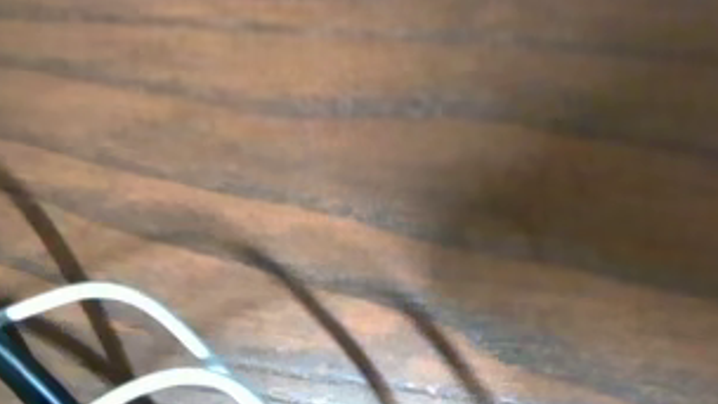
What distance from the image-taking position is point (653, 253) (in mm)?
144

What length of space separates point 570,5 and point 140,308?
4.28 inches

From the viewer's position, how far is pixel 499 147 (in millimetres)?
152

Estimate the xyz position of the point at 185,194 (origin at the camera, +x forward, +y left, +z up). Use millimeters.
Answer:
(168, 39, 2)

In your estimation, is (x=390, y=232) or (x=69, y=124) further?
(x=69, y=124)

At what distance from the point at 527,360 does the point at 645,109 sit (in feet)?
0.17

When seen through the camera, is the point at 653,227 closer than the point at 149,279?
Yes

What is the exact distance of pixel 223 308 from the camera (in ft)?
0.54

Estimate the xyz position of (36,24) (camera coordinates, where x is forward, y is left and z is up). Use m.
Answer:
(0.181, 0.078, 0.043)

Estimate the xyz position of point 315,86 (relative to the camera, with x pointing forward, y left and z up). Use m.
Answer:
(0.162, 0.010, 0.024)

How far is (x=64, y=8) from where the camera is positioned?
179 mm

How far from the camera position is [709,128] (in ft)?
0.47

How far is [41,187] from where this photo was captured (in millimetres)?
178

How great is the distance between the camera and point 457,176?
0.15 metres

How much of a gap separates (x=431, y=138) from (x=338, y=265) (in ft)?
0.10

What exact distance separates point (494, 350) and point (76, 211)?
99 millimetres

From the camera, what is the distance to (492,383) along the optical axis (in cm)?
14.9

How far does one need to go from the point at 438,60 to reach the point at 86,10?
0.275 feet

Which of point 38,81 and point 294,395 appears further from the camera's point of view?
point 38,81

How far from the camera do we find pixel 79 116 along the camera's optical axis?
0.578ft

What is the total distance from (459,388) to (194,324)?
0.06 metres
